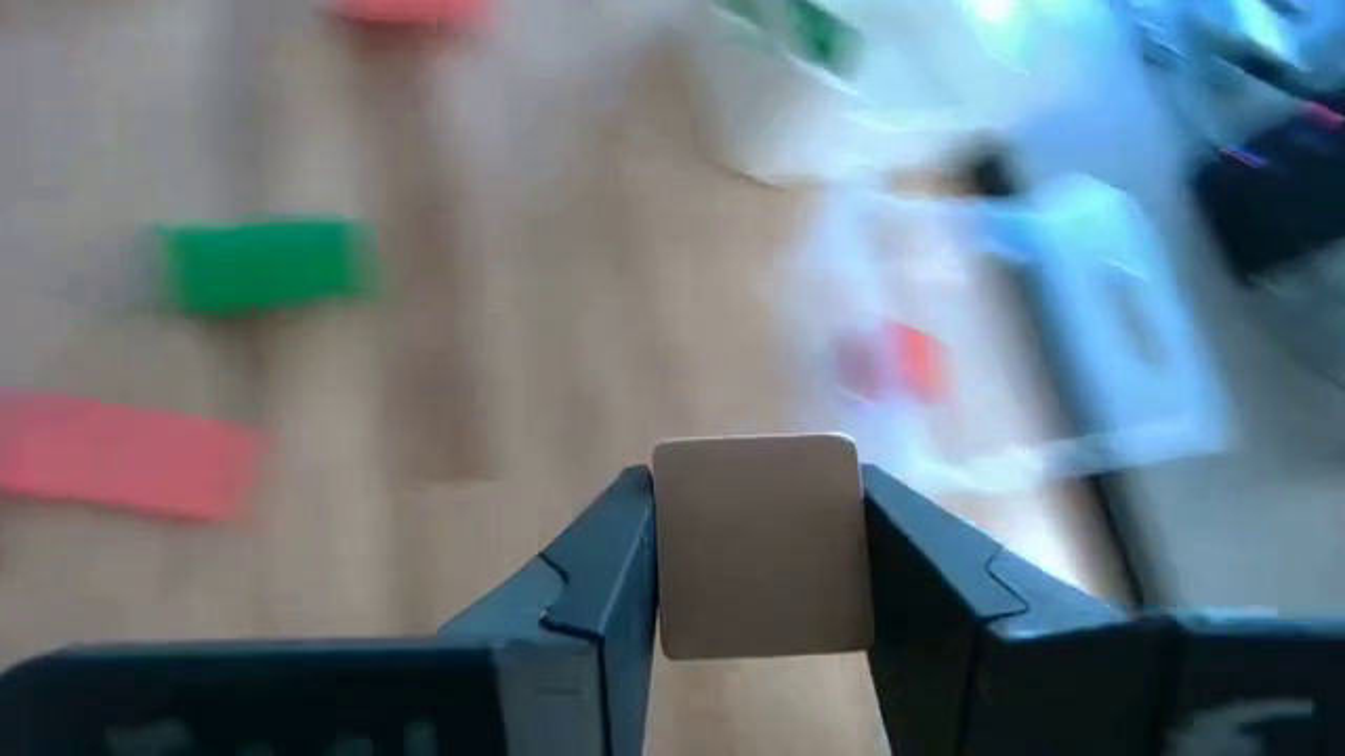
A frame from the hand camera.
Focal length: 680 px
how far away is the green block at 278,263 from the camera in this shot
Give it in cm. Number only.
23
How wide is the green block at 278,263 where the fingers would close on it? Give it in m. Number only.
0.03
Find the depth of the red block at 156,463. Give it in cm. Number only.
21
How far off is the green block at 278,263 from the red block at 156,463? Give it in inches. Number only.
3
